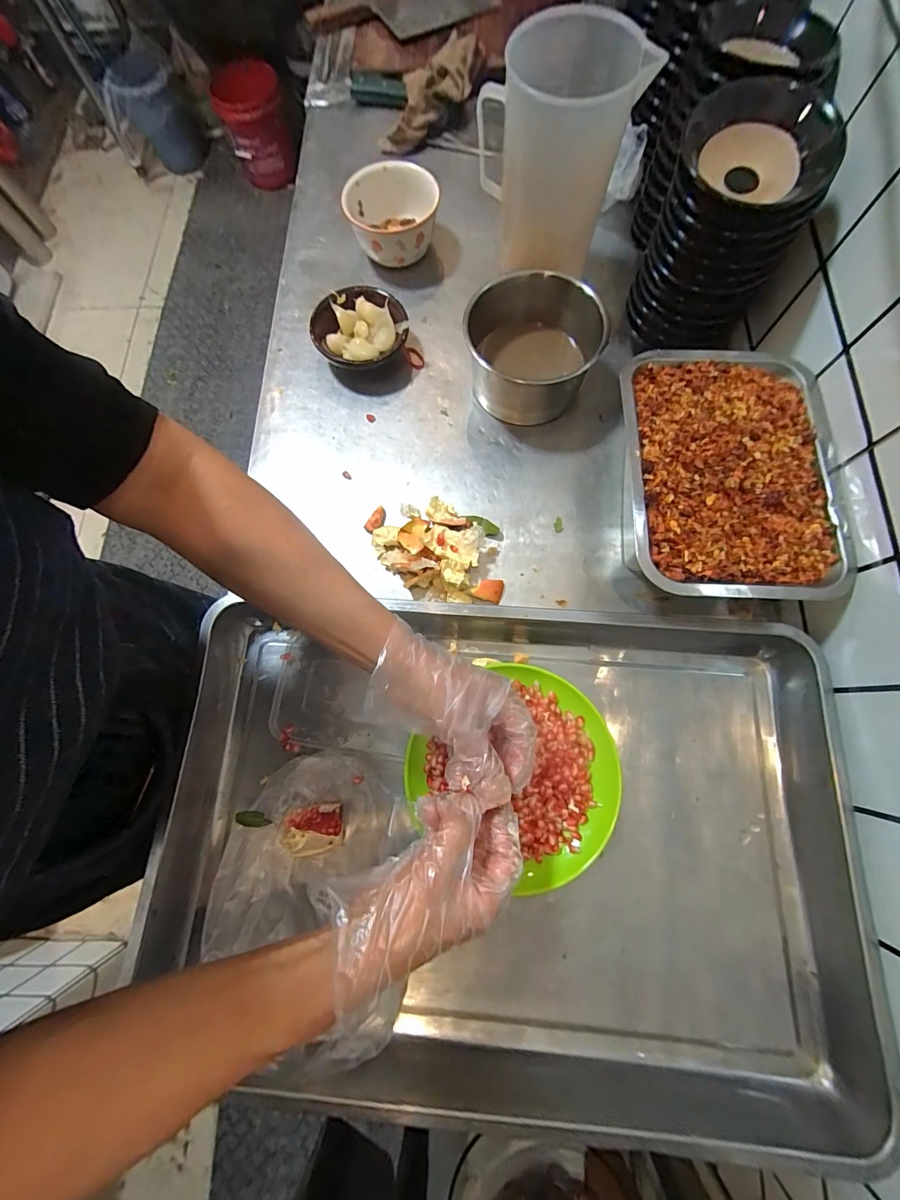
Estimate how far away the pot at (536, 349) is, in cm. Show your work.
Opposite edges: (535, 270), (535, 427)
Real size ≈ 18.7 cm
Size in pixels = 427 − 270 = 157 px
Focal length ≈ 420 px
Depth = focal length × real size ÷ size in pixels = 420 × 18.7 ÷ 157 = 50.0 cm
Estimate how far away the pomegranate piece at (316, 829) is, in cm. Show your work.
Opposite edges: (281, 829), (343, 829)
Real size ≈ 5.6 cm
Size in pixels = 343 − 281 = 62 px
Depth = focal length × real size ÷ size in pixels = 420 × 5.6 ÷ 62 = 37.9 cm
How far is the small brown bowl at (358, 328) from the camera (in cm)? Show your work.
Opposite edges: (309, 328), (409, 328)
Real size ≈ 12.9 cm
Size in pixels = 409 − 309 = 100 px
Depth = focal length × real size ÷ size in pixels = 420 × 12.9 ÷ 100 = 54.2 cm
